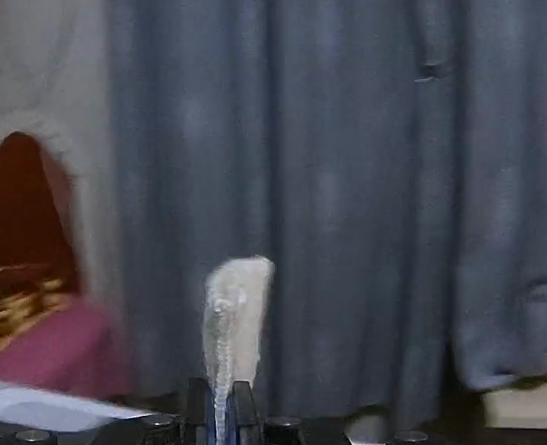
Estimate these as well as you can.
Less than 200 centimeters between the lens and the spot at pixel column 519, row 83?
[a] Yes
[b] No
[a]

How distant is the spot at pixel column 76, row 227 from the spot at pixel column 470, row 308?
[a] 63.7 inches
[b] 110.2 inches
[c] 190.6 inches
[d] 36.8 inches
[d]

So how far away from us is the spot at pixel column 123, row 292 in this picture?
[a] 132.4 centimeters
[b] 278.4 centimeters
[a]

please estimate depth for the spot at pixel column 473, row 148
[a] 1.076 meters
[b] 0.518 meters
[a]

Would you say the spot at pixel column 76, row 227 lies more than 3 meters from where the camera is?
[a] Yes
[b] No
[b]

